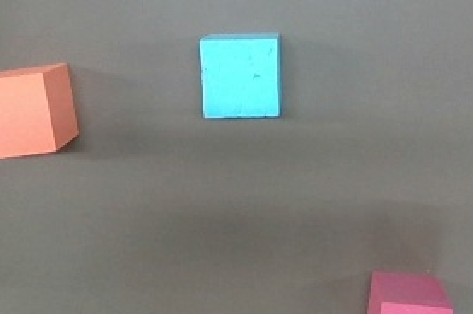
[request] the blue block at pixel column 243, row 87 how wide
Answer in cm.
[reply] 5.7
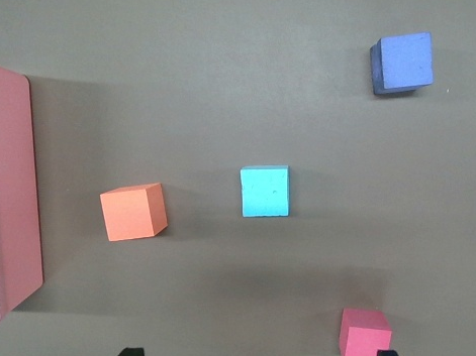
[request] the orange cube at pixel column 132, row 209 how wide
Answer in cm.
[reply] 7.7
